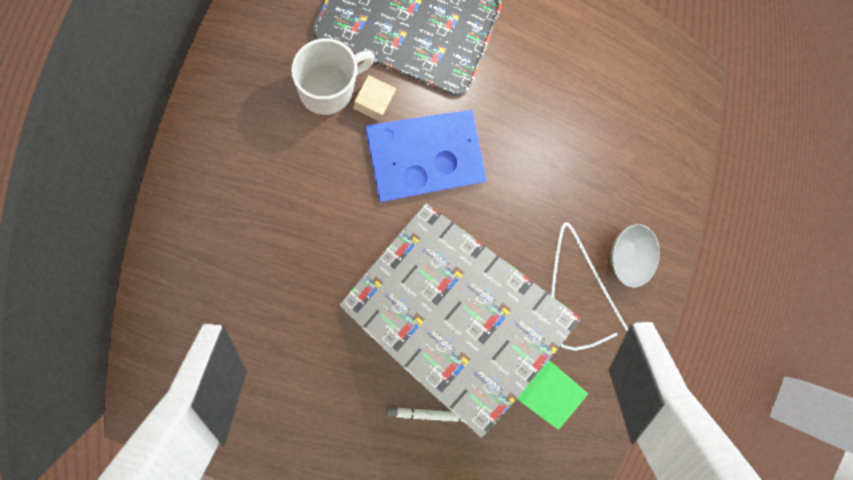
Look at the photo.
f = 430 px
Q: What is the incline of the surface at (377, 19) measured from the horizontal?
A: About 0°
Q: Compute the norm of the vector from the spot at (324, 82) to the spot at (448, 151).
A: About 185 mm
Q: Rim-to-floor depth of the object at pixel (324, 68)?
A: About 79 mm
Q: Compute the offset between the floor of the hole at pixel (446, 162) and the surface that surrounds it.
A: About 11 mm
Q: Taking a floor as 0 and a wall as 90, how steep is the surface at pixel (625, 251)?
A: About 0°
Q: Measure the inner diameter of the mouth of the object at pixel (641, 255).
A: About 93 mm
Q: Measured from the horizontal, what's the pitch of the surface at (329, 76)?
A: About 0°
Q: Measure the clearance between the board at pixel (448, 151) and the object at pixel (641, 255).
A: About 216 mm
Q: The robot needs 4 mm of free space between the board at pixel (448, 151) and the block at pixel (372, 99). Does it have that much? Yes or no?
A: Yes
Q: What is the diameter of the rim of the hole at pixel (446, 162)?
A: About 31 mm
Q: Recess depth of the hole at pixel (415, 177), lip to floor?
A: About 7 mm
